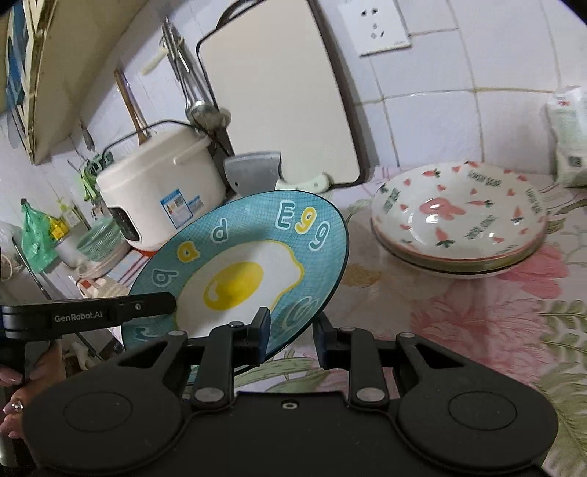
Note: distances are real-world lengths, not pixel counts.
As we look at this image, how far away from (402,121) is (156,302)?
42.1 cm

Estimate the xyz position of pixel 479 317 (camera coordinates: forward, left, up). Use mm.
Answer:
(180, -155, -50)

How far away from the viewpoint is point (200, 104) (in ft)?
1.519

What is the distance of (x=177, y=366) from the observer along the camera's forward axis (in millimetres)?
75

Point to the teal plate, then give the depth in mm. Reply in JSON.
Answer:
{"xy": [234, 282], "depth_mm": 206}

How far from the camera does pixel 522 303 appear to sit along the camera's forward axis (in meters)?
0.166

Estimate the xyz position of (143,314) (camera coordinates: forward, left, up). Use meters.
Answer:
(0.175, 0.105, -0.043)

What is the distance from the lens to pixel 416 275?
244 millimetres

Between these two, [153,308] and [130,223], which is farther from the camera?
[130,223]

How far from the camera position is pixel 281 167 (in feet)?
1.633

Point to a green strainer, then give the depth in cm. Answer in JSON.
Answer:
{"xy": [98, 239], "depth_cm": 58.3}

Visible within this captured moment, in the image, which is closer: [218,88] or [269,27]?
[269,27]

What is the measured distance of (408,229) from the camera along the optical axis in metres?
0.276

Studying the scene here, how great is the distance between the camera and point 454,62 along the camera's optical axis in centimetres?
26.3

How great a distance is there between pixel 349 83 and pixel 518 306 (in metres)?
0.395

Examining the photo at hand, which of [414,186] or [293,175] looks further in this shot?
[293,175]

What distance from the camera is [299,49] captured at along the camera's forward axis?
0.342 meters

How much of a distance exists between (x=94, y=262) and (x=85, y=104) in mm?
808

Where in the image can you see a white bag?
[568, 135]

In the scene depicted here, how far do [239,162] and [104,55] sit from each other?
68.7cm
